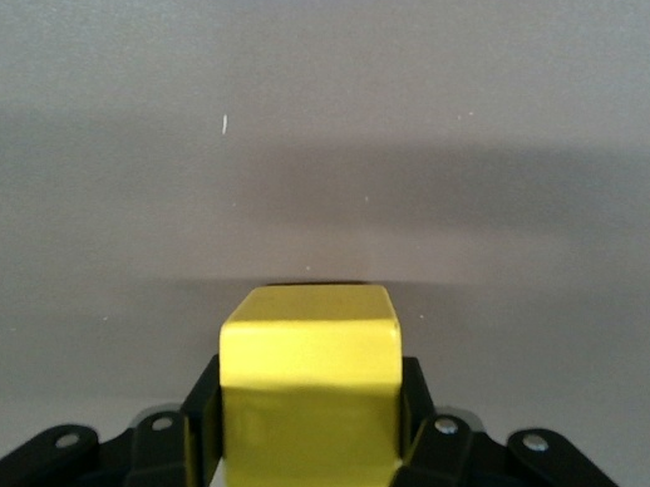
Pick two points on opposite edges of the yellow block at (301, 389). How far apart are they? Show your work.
Physical size ≈ 4.9 cm
Edge pixels: (221, 390), (401, 388)
Size in the image = sqrt((401 - 221)^2 + (390 - 388)^2) = 180 px
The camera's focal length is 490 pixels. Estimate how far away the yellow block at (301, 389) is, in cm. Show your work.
Distance from the camera = focal length * physical size / size in the image = 490 * 4.9 / 180 = 13.3 cm
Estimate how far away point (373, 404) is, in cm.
13.2
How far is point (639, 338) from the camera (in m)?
0.19
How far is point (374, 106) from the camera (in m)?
0.17
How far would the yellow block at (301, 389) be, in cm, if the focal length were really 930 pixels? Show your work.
Distance from the camera = focal length * physical size / size in the image = 930 * 4.9 / 180 = 25.3 cm
